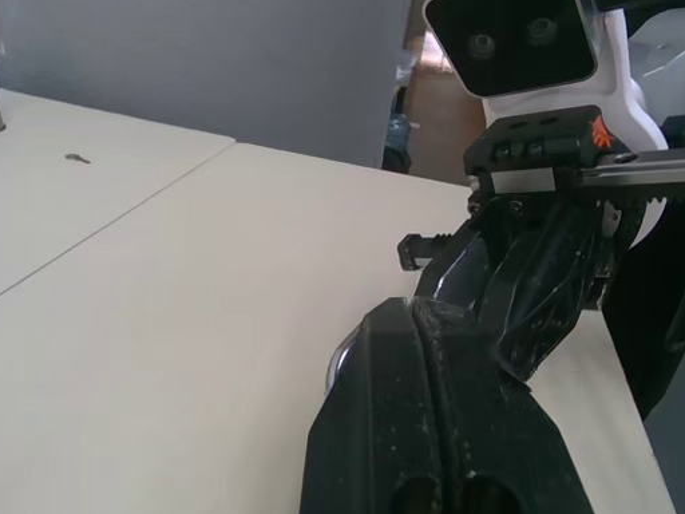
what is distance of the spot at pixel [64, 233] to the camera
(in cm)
Roughly 38.7 centimeters.
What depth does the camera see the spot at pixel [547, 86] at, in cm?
Approximately 14.6 centimeters.
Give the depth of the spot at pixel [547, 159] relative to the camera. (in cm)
Its depth is about 14.2 centimeters.
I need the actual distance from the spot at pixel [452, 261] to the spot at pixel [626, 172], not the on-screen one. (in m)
Best guess: 0.052 meters.
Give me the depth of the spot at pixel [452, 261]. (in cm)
Looks like 14.1 centimeters.
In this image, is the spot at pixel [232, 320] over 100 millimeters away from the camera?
yes
